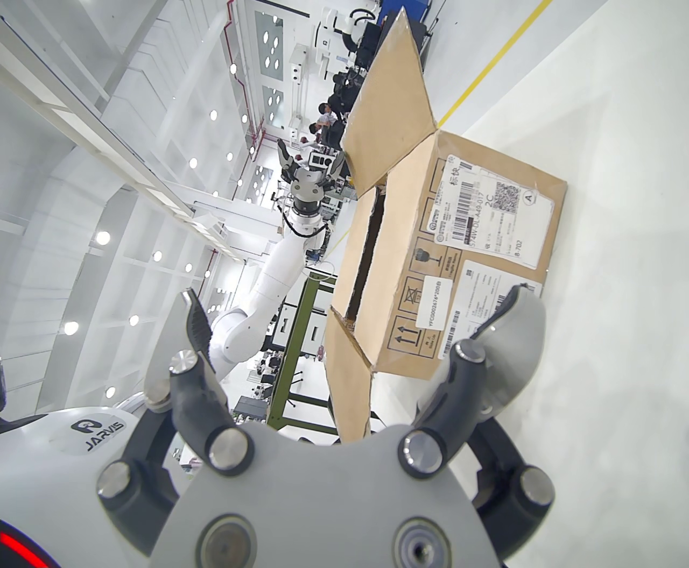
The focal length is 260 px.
Report the point-to-point distance between the surface at (229, 153) and the surface at (148, 241). In metres, please. ~3.23 m
Report the point-to-point distance between the surface at (135, 298) and the surface at (147, 56). In metres, please. ~4.48 m
Report the point-to-point distance between the surface at (81, 148) and the surface at (310, 179). In metres, please. ~5.43 m
